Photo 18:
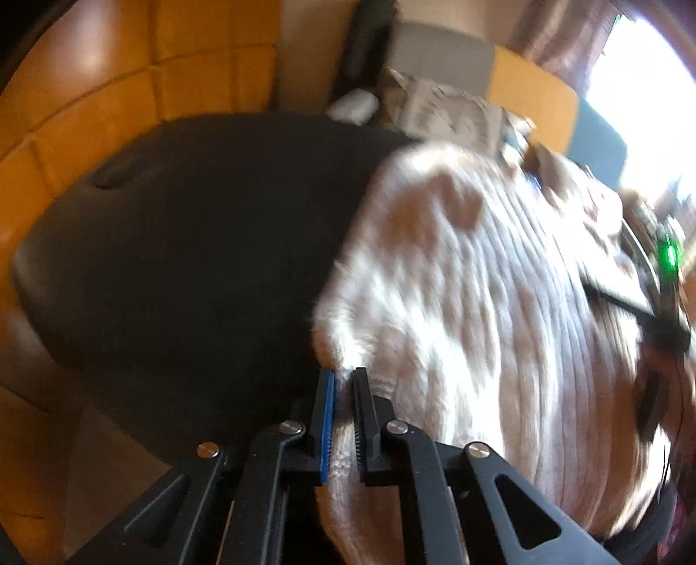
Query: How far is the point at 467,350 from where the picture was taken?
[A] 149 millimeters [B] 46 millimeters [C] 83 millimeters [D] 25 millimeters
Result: A
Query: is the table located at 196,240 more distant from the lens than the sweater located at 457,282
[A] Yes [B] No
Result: A
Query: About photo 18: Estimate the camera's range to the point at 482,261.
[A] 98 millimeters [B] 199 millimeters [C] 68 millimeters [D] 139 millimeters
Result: B
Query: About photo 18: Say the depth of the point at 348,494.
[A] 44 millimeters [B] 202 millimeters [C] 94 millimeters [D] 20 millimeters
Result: C
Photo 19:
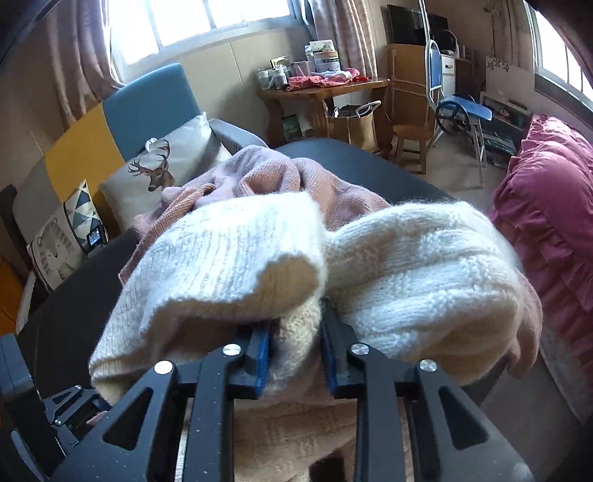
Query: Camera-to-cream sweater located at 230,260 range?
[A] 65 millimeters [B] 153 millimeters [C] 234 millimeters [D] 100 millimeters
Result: D
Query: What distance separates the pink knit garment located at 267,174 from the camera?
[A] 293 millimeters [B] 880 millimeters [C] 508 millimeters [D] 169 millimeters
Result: A
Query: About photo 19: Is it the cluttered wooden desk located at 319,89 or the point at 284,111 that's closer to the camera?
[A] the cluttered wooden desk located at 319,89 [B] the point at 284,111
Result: A
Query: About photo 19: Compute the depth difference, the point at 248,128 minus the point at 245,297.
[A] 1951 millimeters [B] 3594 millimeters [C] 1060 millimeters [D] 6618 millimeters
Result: C
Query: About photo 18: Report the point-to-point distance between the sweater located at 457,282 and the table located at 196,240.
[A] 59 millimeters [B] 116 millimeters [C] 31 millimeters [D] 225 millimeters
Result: D
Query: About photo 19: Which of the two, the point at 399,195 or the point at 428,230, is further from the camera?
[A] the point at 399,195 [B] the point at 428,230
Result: A
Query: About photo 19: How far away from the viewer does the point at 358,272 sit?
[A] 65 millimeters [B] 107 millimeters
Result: B
